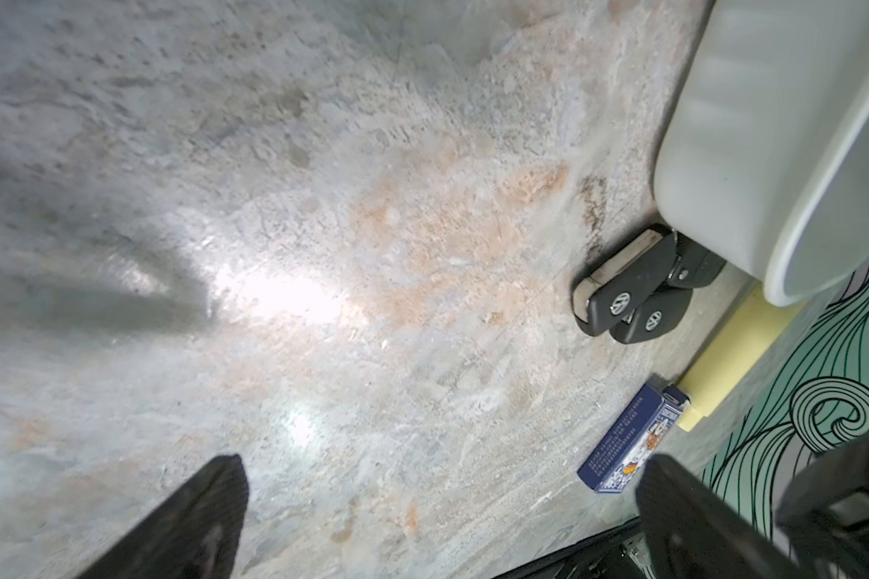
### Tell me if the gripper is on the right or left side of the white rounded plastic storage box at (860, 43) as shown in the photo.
left

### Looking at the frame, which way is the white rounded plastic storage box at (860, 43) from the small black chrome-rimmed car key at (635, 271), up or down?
up

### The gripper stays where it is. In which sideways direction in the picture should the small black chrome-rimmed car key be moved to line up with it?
left

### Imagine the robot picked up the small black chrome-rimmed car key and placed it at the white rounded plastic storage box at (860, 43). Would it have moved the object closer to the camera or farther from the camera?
closer

